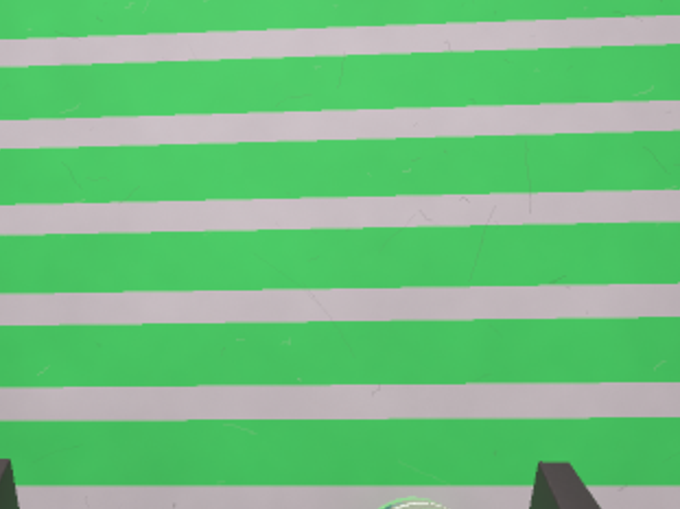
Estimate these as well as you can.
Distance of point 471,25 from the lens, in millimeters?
398 mm, roughly.
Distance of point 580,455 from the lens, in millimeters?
349 mm, roughly.
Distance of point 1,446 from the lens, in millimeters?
347 mm, roughly.
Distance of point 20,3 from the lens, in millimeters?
401 mm, roughly.
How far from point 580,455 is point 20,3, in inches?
It's about 13.8 in.
